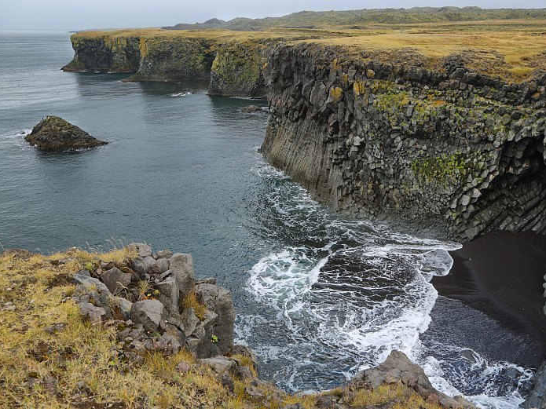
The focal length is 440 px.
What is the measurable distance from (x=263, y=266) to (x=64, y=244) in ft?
55.8

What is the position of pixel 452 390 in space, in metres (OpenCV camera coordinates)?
(8.69, 9.03, 20.87)

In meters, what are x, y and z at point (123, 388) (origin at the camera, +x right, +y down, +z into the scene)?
(-4.34, 5.38, 12.82)

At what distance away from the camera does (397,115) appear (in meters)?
37.8

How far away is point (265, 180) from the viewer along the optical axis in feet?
169

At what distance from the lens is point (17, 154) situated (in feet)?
205

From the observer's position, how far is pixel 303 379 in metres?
22.3

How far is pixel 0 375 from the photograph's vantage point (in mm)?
12096

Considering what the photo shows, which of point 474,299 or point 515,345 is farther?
point 474,299

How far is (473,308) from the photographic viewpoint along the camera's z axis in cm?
2721

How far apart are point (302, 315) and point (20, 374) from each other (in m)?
17.7

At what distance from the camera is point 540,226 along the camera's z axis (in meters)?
33.3

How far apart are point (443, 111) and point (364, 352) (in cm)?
2152

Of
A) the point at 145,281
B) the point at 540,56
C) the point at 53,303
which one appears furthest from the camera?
the point at 540,56

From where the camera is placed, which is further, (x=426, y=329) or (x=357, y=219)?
(x=357, y=219)

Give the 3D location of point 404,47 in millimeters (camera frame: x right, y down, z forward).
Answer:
(12983, -15539, 42691)

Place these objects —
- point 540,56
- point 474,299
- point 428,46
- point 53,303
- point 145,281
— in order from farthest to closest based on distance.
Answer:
point 428,46, point 540,56, point 474,299, point 145,281, point 53,303

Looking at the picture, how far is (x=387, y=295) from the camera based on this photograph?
29062 millimetres

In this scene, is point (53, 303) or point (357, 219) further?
point (357, 219)

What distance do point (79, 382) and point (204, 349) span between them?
6376 millimetres

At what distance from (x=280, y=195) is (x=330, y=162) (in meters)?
6.47

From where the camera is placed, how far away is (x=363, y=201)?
136 ft

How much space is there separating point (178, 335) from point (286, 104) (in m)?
42.9
